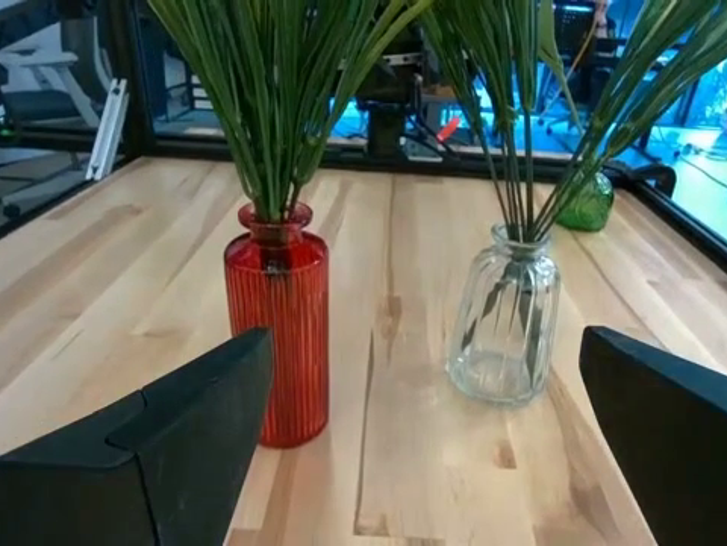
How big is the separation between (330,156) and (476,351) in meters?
0.49

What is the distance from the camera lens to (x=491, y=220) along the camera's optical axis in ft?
1.91

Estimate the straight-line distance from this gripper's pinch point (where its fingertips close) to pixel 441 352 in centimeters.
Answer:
25.9

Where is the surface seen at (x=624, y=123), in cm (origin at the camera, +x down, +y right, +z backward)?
(-7.2, 12.5, -22.7)

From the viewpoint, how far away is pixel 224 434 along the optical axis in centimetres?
8.2

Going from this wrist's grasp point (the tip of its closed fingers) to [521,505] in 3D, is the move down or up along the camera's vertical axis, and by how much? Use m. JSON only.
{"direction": "down", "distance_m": 0.104}

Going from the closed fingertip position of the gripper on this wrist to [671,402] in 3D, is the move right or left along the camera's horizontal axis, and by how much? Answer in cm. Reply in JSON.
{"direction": "right", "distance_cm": 3.2}

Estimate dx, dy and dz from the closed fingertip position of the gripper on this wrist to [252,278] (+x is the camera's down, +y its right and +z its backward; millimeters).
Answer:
(-15, -68, -122)

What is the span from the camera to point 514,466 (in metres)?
0.27

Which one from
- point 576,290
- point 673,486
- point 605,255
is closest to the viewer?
point 673,486

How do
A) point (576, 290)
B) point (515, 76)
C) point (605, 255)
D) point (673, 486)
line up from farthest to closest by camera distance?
point (605, 255)
point (576, 290)
point (515, 76)
point (673, 486)

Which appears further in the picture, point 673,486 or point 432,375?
point 432,375

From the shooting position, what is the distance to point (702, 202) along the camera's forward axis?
300.1cm

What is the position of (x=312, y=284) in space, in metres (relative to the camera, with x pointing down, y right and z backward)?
(0.005, -0.025, -0.246)

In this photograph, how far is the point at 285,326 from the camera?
0.24m

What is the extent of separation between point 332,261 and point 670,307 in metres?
0.31

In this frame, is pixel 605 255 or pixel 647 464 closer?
pixel 647 464

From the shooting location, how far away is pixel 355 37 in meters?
0.19

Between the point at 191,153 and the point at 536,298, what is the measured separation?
62.3cm

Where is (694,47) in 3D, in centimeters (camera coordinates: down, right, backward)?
(-9.6, 14.1, -19.9)

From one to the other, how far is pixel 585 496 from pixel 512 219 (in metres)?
0.15

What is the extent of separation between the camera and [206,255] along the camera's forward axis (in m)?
0.48

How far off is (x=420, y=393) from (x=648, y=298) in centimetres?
25.7

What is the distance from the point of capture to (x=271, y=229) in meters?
0.22

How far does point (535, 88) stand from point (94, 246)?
432mm

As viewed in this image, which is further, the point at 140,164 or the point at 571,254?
the point at 140,164

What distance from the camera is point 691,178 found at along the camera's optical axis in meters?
3.39
